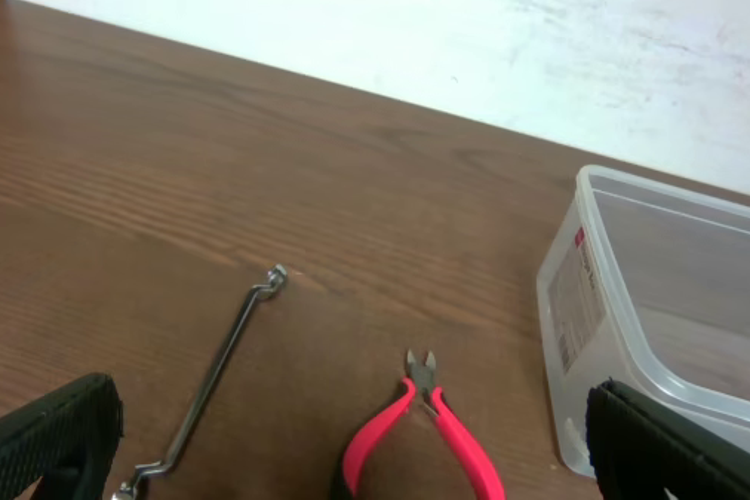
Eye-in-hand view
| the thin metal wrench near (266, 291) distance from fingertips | 22.7 centimeters |
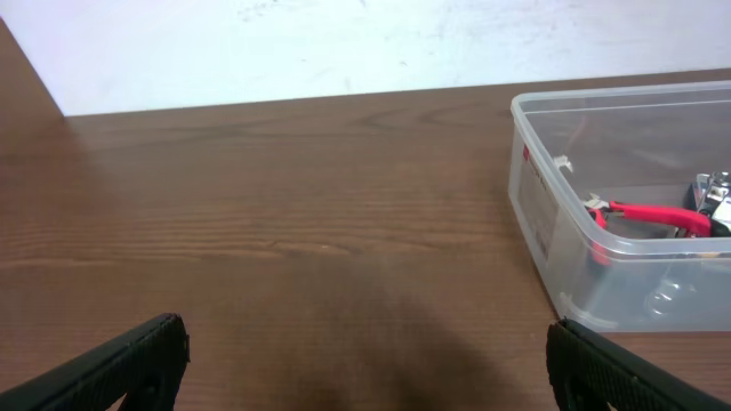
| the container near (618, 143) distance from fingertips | 34.6 centimeters |
